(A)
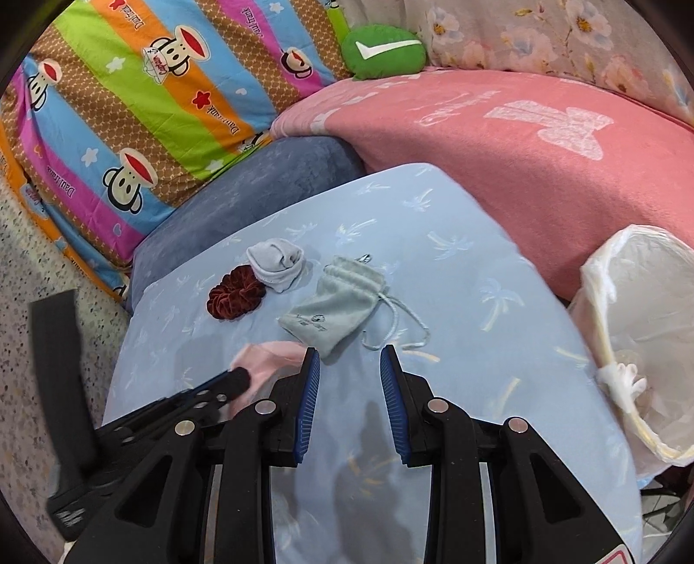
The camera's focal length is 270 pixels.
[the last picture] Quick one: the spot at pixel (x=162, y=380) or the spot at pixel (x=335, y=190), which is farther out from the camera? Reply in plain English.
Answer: The spot at pixel (x=335, y=190) is more distant.
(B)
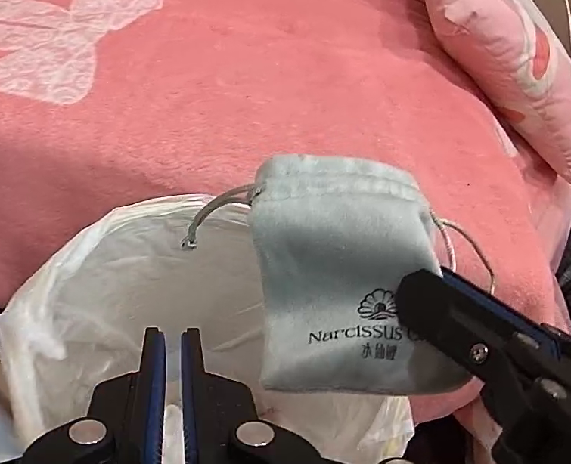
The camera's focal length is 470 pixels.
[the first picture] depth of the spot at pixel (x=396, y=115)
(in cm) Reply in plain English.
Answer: Looks like 44 centimetres.
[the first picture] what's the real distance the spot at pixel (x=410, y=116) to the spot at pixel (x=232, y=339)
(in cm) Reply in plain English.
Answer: 47 centimetres
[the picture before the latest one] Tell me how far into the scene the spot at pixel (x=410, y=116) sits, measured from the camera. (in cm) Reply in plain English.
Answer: 42 centimetres or so.
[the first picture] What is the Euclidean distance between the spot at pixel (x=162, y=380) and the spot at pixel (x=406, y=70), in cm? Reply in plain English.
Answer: It comes to 123 centimetres.
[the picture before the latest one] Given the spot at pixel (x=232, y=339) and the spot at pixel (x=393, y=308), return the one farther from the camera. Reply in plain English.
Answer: The spot at pixel (x=232, y=339), it's more distant.
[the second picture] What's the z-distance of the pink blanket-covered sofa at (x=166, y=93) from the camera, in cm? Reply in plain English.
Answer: The depth is 38 centimetres.
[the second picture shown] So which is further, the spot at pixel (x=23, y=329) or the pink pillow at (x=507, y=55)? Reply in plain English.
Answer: I'd go with the pink pillow at (x=507, y=55).
